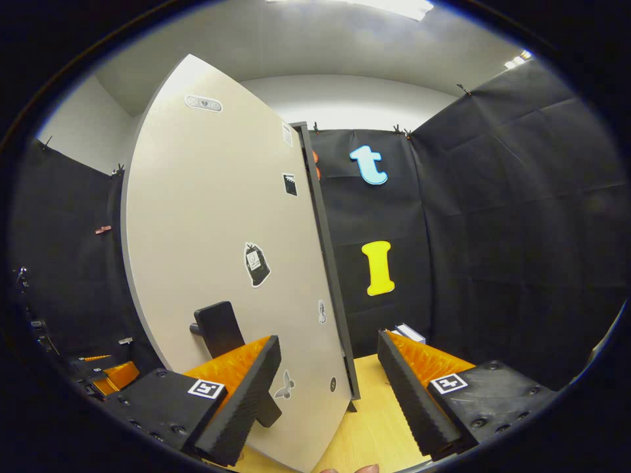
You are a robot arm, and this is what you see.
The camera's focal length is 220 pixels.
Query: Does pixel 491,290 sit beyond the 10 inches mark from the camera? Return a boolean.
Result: True
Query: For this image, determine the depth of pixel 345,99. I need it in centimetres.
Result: 113.6
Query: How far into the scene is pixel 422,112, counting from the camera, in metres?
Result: 1.185
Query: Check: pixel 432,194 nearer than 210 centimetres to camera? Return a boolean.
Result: True
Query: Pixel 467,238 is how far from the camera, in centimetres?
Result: 74.5
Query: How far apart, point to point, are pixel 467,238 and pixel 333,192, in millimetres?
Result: 668
